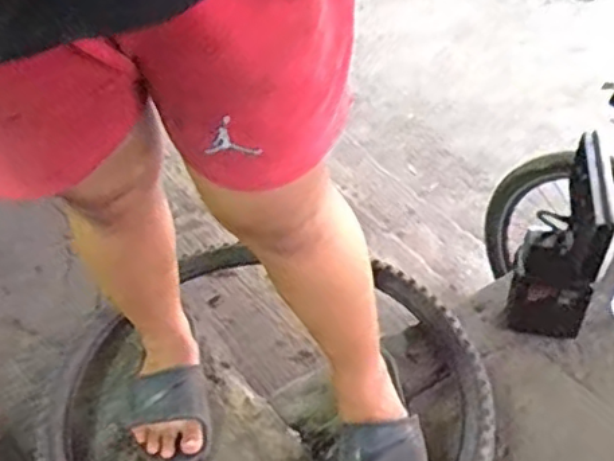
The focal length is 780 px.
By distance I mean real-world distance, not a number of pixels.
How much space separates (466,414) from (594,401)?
0.641 ft

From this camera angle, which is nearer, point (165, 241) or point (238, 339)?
point (165, 241)

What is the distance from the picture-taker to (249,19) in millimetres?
581

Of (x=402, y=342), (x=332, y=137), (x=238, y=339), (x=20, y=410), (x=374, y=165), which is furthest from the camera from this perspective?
(x=374, y=165)

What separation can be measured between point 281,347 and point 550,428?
0.574 m

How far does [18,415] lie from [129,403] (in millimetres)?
162

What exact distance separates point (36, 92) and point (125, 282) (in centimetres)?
47.3

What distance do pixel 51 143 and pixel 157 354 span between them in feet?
1.609

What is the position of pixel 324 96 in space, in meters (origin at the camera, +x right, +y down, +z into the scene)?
(0.016, -0.122, 0.701)

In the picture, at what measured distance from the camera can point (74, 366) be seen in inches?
46.71

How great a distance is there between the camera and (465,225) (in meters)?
2.328

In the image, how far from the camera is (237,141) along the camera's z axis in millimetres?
688

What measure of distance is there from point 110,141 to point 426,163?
7.568 feet

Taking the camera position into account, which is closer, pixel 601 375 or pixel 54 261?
pixel 601 375

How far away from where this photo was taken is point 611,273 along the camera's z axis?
1.225 meters

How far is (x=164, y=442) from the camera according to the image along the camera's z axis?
1074 mm

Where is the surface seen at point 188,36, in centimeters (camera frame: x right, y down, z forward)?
(-8.7, -14.2, 56.5)

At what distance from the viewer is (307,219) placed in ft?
2.581

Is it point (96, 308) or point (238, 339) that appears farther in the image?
point (238, 339)

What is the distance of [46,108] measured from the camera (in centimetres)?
65.4

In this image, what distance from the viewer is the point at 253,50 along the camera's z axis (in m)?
0.608

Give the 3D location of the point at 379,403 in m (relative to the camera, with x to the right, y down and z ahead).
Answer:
(0.095, 0.229, 1.033)

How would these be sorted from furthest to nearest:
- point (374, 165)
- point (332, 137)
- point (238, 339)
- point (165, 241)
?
point (374, 165) > point (238, 339) > point (165, 241) > point (332, 137)
